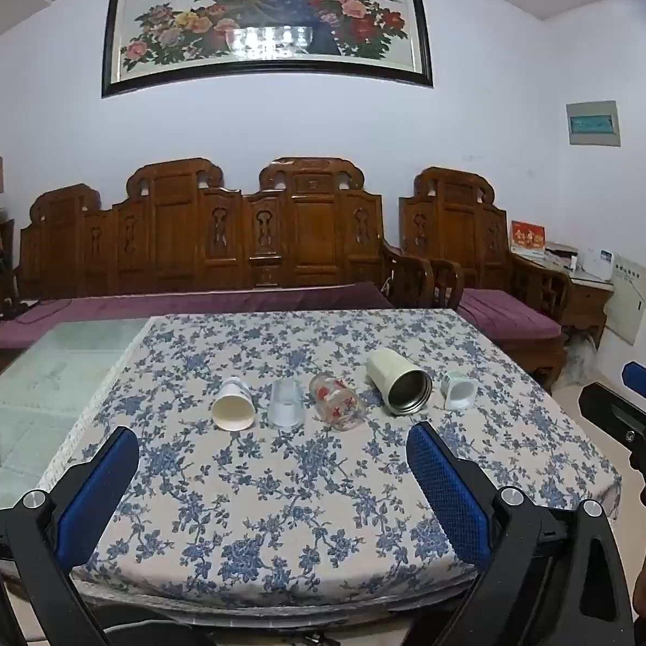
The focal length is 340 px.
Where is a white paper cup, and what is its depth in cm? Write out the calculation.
Pixel: (234, 405)
Edges: (211, 409), (252, 400)
Span in the image = sqrt((252 - 211)^2 + (409 - 400)^2) = 42 px
True span: about 6.9 cm
Depth = focal length * true span / span in the image = 340 * 6.9 / 42 = 55.9 cm
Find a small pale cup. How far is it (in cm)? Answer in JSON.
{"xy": [457, 389], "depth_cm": 54.5}
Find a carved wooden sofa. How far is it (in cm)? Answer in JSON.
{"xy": [209, 247], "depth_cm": 160.6}
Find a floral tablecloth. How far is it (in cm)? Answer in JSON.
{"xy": [274, 508], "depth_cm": 39.4}
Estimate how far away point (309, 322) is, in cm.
94.0
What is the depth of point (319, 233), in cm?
158.8
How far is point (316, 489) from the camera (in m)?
0.423
